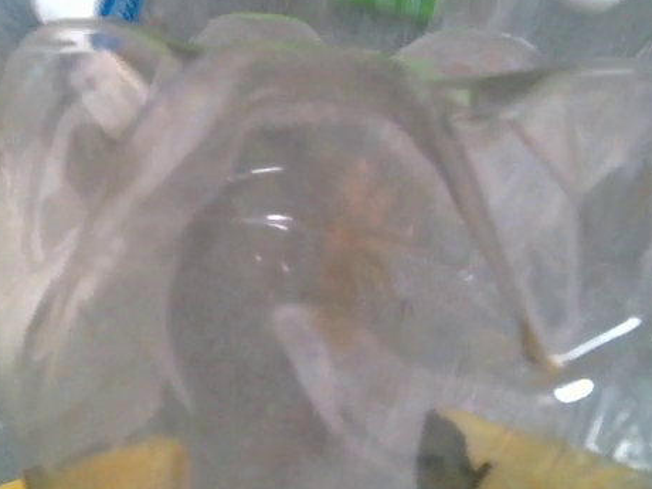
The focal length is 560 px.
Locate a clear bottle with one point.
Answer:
(340, 270)

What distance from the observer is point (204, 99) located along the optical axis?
0.185 meters

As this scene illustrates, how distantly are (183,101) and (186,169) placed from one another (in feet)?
0.078

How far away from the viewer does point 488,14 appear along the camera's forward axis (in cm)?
19.1

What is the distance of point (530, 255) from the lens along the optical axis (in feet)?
0.628

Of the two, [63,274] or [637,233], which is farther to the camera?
[637,233]

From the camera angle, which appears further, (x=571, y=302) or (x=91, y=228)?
(x=571, y=302)

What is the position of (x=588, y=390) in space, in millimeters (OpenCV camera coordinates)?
(87, 48, 190)

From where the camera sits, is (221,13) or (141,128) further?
(221,13)

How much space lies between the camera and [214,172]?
0.590 feet

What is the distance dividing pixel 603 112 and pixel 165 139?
0.148 metres

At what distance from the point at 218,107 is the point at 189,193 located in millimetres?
32

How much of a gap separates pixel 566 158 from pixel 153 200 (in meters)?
0.140

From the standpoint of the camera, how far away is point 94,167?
173mm

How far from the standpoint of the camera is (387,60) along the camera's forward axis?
0.197m

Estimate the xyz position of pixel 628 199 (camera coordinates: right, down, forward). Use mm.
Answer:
(103, -15, 195)

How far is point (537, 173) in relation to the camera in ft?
0.640

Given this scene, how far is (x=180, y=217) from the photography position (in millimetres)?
174
